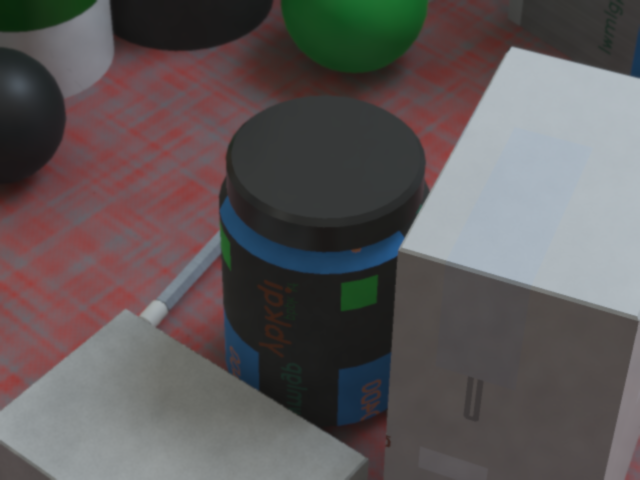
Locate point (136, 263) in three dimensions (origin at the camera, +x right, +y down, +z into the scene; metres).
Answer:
(-0.074, 0.009, 0.627)

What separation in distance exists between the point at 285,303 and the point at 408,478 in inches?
3.04

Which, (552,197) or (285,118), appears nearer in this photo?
(552,197)

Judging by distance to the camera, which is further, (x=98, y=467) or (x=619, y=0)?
(x=619, y=0)

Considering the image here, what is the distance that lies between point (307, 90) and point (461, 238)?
0.995ft

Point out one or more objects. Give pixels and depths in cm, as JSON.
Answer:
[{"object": "jar", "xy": [317, 252], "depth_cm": 50.6}]

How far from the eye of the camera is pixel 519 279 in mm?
406

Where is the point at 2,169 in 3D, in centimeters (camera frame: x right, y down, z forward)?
(-12.9, -2.9, 63.4)

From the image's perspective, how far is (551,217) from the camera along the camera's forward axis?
1.388 feet

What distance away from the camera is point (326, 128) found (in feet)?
1.733

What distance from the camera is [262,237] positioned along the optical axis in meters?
0.512

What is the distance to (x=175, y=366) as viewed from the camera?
21.79 inches

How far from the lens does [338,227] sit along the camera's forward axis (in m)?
0.496

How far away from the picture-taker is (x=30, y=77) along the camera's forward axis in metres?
0.631

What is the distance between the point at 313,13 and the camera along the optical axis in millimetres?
678

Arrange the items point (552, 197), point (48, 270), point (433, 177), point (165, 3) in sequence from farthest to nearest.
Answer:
point (165, 3) > point (433, 177) > point (48, 270) > point (552, 197)

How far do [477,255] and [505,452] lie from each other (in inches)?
2.75

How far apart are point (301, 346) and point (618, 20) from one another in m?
0.250
